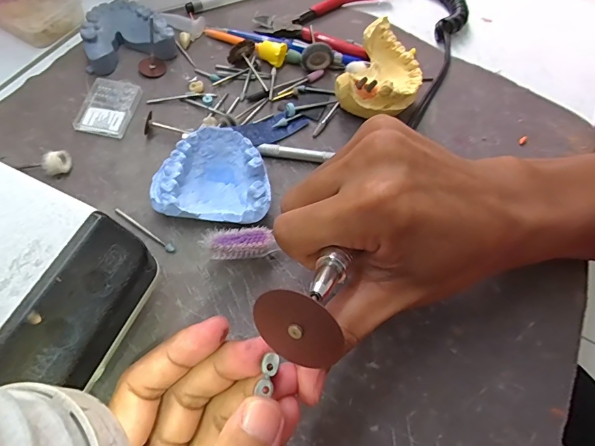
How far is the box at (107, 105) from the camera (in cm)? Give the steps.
Endpoints: (120, 80), (95, 134)
True span ~ 4.3 cm
Span in the image = sqrt((120 - 95)**2 + (134 - 80)**2) = 60 px
Focal length ~ 400 px
Distance from the camera = focal length * true span / span in the image = 400 * 4.3 / 60 = 28.7 cm
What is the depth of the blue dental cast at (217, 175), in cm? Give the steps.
Endpoints: (149, 189), (271, 189)
True span ~ 7.6 cm
Span in the image = 271 - 149 = 122 px
Distance from the camera = focal length * true span / span in the image = 400 * 7.6 / 122 = 24.9 cm
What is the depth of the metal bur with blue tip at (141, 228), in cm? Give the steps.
Endpoints: (116, 208), (174, 252)
True span ~ 4.4 cm
Span in the image = sqrt((174 - 116)**2 + (252 - 208)**2) = 73 px
Distance from the camera = focal length * true span / span in the image = 400 * 4.4 / 73 = 24.1 cm
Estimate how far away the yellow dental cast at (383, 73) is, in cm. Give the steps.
Endpoints: (389, 22), (340, 107)
True span ~ 7.2 cm
Span in the image = sqrt((389 - 340)**2 + (107 - 22)**2) = 98 px
Distance from the camera = focal length * true span / span in the image = 400 * 7.2 / 98 = 29.4 cm
